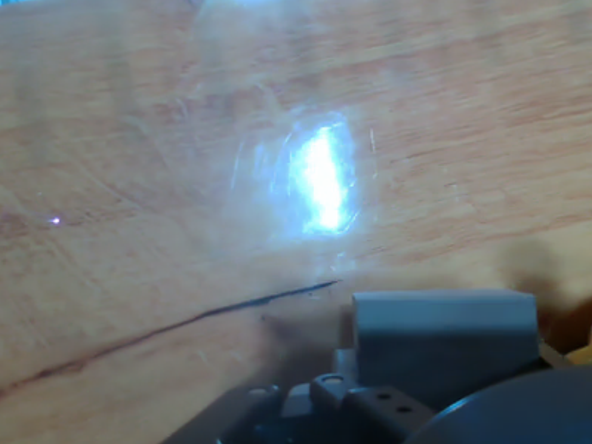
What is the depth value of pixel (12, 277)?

Somewhere near 12.9 inches.

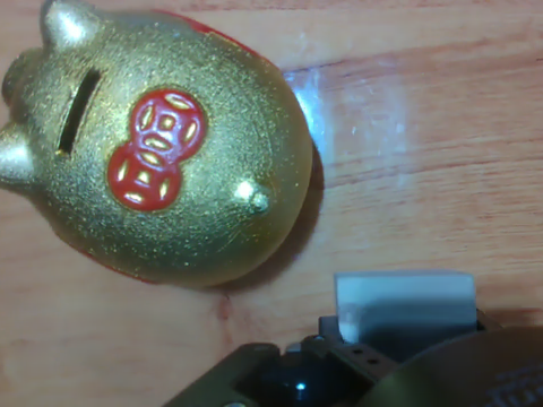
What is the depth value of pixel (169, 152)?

Somewhere near 8.2 inches.

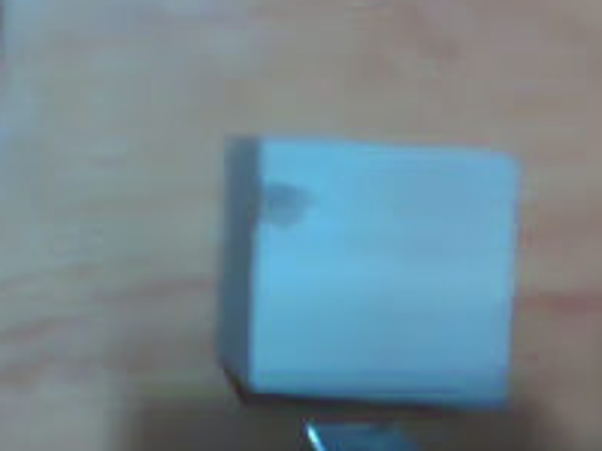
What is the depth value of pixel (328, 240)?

Somewhere near 10.4 inches.

